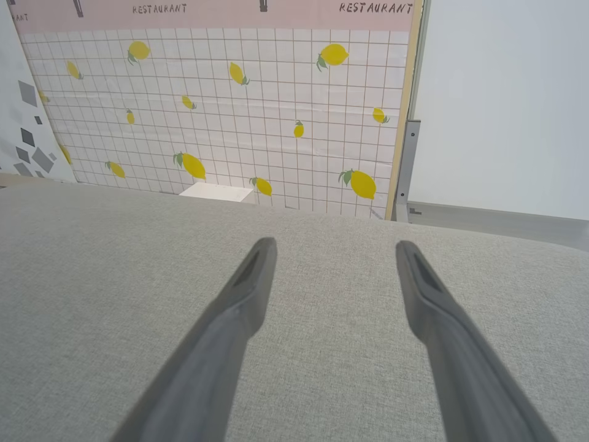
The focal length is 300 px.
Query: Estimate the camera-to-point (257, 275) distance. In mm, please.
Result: 94
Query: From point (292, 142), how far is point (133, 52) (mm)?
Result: 547
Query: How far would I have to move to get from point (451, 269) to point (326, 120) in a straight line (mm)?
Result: 633
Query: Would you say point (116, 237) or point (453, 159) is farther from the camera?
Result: point (453, 159)
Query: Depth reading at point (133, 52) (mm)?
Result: 943
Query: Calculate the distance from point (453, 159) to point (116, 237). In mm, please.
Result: 914
